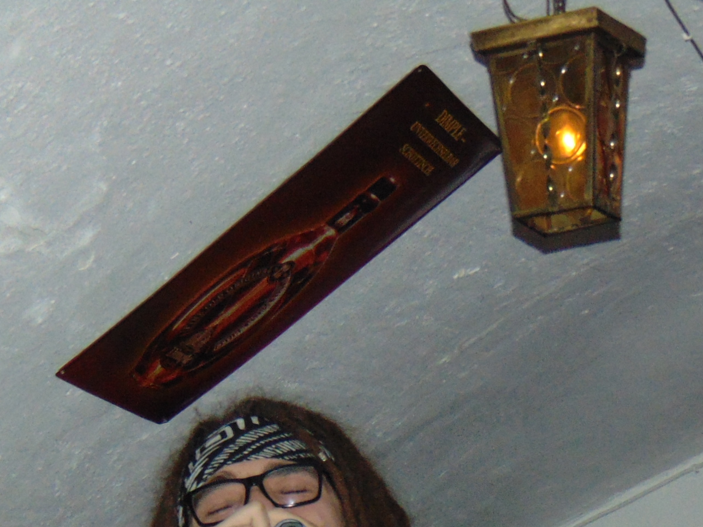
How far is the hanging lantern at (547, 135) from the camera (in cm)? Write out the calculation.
Endpoints: (560, 12), (560, 235)
Physical span ≈ 23.8 cm
Apparent span = 235 − 12 = 223 px
Focal length ≈ 3450 px
Depth = focal length × physical span / apparent span = 3450 × 23.8 / 223 = 368.2 cm
